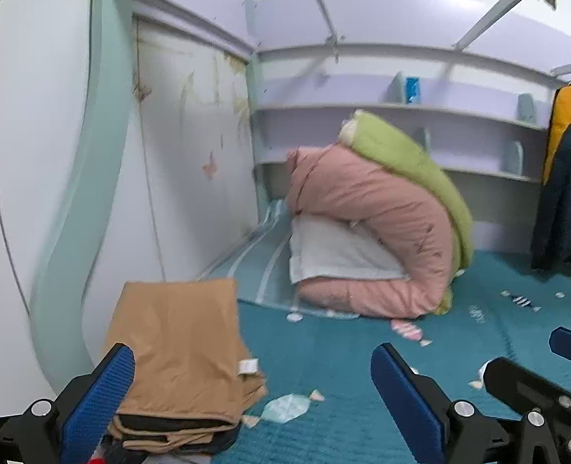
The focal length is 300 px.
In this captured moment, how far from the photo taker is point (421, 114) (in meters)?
1.232

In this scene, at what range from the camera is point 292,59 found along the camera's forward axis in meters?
1.321

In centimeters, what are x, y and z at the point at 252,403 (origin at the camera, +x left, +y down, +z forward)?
(6.0, 34.0, 52.7)

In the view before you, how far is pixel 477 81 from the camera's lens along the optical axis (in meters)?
1.108

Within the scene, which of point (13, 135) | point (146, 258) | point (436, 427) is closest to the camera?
point (436, 427)

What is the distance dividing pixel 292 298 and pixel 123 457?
2.243 ft

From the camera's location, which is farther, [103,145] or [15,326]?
[103,145]

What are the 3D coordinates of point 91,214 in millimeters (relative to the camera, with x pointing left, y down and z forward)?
(402, -48, 535)

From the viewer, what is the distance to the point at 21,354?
366 mm

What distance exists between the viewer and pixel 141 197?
745 mm

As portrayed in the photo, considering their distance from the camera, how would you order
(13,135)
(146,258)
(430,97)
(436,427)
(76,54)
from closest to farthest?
(436,427) < (13,135) < (76,54) < (146,258) < (430,97)

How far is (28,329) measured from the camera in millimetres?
391

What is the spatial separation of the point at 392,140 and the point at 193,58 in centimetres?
75.8

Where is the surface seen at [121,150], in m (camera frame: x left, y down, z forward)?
(0.372, -0.201, 0.606)

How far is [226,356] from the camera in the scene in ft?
1.539

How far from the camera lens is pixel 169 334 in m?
0.470

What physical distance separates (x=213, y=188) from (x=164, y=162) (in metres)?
0.308

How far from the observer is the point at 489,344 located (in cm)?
67.9

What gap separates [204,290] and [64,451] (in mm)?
508

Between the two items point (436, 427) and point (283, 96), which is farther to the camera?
point (283, 96)

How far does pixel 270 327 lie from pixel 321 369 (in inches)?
8.43

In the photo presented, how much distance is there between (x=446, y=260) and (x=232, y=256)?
734mm

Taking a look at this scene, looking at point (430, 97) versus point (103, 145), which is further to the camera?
point (430, 97)
